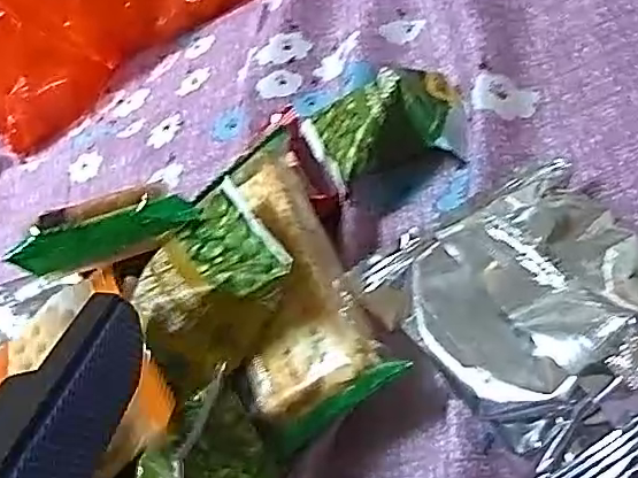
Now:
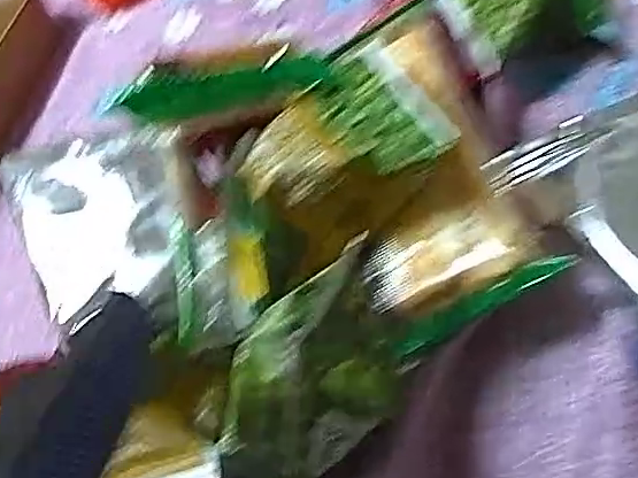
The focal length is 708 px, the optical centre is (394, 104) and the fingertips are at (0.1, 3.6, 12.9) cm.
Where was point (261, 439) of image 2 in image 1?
out of view
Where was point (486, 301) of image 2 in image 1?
[341, 404]
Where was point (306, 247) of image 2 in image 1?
[187, 370]
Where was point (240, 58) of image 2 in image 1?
[118, 202]
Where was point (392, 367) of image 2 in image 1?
[268, 467]
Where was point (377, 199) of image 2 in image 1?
[238, 322]
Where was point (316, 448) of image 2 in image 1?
out of view
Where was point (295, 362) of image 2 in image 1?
[185, 469]
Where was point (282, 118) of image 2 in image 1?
[158, 255]
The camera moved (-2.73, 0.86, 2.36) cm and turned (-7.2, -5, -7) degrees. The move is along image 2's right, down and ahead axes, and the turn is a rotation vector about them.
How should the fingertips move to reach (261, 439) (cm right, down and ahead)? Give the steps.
Match in image 1: out of view, so can't triangulate
Depth by eye ≈ 13.5 cm
Right of the camera ≈ -2.8 cm
Down from the camera ≈ 7.0 cm
Offset = (right, down, depth) - fingertips = (-2.8, 7.0, 13.5) - (0.1, 3.6, 12.9) = (-2.9, 3.4, 0.6) cm
Would closing now pinch that exact spot? no
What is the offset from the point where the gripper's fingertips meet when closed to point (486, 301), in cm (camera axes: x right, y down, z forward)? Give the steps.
Match in image 1: (341, 404)
Lens distortion: too large to triangulate
Depth by eye ≈ 14.9 cm
Right of the camera ≈ 2.0 cm
Down from the camera ≈ 4.3 cm
Offset = (right, down, depth) - fingertips = (2.0, 4.3, 14.9) - (0.1, 3.6, 12.9) = (1.9, 0.7, 2.0) cm
Would closing now pinch that exact spot? no
